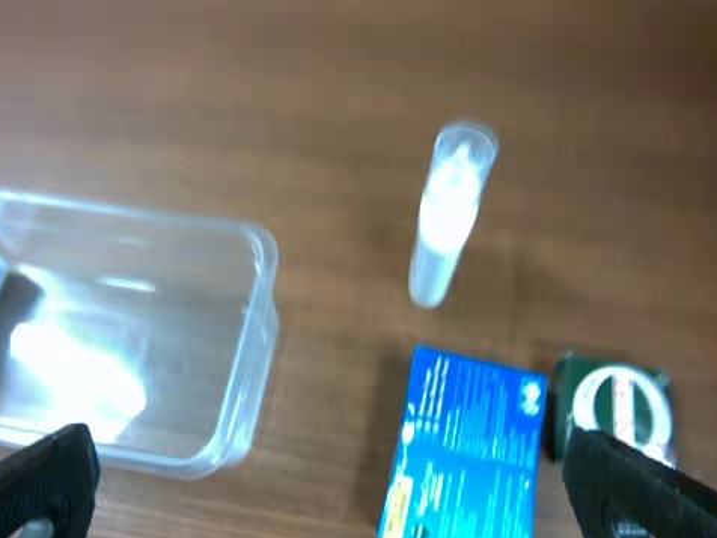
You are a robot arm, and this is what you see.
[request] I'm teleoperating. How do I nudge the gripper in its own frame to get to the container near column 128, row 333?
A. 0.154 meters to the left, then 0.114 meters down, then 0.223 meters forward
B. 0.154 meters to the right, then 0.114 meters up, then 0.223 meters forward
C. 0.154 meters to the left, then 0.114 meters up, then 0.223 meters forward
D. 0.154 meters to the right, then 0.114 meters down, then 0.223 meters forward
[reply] A.
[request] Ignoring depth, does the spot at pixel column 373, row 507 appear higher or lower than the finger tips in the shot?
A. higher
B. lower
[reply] B.
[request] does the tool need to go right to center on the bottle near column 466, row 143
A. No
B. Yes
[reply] B.
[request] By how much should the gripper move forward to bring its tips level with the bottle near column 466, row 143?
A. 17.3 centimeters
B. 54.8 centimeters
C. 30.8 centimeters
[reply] A.
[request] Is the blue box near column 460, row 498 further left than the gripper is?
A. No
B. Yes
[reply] A.
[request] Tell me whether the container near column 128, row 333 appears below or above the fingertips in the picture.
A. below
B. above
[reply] B.
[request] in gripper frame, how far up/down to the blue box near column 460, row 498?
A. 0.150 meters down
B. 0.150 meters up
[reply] A.
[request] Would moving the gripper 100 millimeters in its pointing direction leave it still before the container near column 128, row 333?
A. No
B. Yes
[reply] B.
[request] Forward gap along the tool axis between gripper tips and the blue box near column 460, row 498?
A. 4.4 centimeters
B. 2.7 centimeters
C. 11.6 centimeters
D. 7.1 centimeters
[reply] C.
